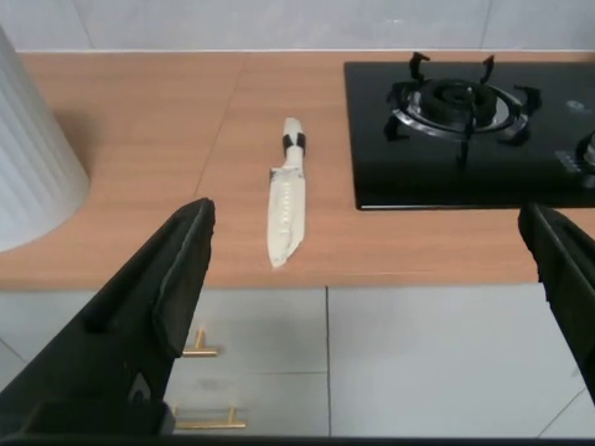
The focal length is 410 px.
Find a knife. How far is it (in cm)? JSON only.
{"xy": [284, 198], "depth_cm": 47.1}
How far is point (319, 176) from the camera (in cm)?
52.3
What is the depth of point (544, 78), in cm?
74.5
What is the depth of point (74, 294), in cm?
45.8
